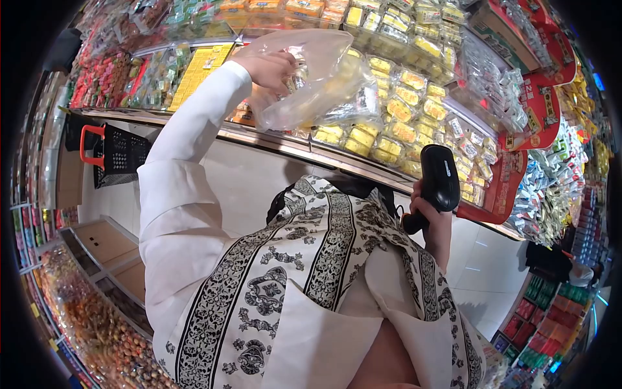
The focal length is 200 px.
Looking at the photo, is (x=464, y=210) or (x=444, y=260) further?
(x=464, y=210)

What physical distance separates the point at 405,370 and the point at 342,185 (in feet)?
1.219

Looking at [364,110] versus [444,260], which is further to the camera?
[364,110]

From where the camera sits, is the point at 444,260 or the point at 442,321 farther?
the point at 444,260

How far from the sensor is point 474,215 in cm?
60.2

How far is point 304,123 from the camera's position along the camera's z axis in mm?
404

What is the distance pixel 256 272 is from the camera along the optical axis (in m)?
0.174

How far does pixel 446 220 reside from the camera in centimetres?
26.5

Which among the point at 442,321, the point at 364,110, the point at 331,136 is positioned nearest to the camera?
the point at 442,321

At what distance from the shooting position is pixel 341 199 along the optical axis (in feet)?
1.086

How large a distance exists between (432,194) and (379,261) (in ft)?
0.401

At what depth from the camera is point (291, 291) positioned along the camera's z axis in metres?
0.175

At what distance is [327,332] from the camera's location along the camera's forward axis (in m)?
0.141

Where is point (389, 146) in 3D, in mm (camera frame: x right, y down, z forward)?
(164, -126, 412)

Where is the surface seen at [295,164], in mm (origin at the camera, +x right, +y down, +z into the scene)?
(-148, -271, 1385)

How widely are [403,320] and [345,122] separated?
14.62 inches

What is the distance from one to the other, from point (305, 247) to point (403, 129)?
0.311 m

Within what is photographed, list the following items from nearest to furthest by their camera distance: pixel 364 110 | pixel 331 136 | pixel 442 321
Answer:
pixel 442 321, pixel 364 110, pixel 331 136

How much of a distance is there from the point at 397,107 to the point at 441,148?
157mm

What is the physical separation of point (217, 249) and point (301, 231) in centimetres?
9.8

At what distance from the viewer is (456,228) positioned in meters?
1.410

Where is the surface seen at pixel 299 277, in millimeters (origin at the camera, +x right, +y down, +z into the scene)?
(-17, 73, 184)

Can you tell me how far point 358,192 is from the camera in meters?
0.408
